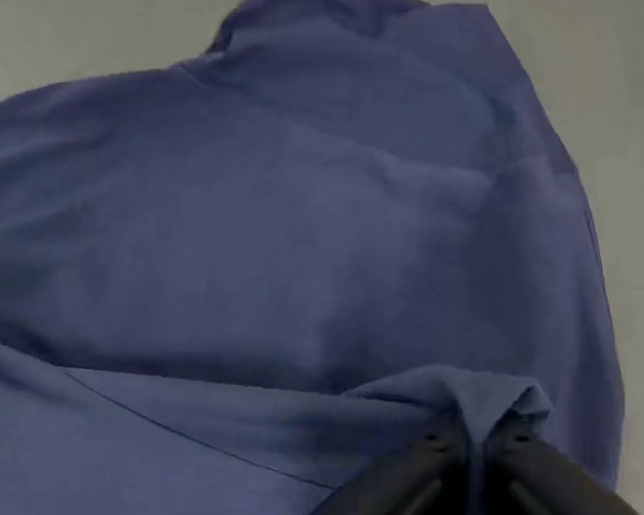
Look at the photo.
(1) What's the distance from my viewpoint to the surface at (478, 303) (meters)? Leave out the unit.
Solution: 0.156
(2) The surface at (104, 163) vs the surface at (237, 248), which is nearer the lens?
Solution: surface at (237, 248)
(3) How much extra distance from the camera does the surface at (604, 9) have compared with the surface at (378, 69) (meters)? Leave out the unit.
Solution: 0.040
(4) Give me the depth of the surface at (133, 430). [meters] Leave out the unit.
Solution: 0.154
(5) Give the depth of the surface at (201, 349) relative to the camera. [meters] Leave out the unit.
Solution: 0.170
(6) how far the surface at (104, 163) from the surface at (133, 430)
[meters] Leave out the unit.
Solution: 0.145
